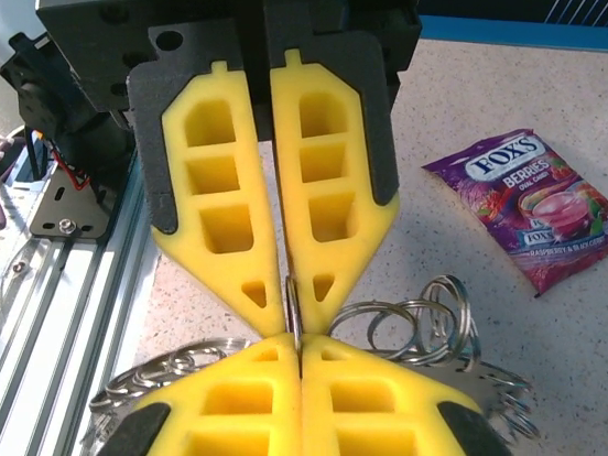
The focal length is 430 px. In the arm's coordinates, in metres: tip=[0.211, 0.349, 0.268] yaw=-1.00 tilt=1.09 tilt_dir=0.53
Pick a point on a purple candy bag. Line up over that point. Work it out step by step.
Purple candy bag: pixel (536, 204)
Where the gripper would land: below the picture
Offset right in the picture ≈ 0.242 m
Offset up in the picture ≈ 0.205 m
Picture right, in the arm's axes = (cos(yaw), sin(yaw)) = (cos(-1.00), sin(-1.00)) = (0.540, -0.841)
Picture up, in the arm's axes = (-sin(yaw), cos(yaw)) = (0.841, 0.540)
Move = offset right × picture right + offset up × picture up = 0.242 × (0.540, -0.841) + 0.205 × (0.841, 0.540) = (0.303, -0.093) m
New position = tip + move = (0.211, 0.349) + (0.303, -0.093) = (0.514, 0.256) m
Length of the move = √(0.303² + (-0.093)²) = 0.317 m
Lined up already (within 0.02 m)? 0.317 ≥ 0.02, so no
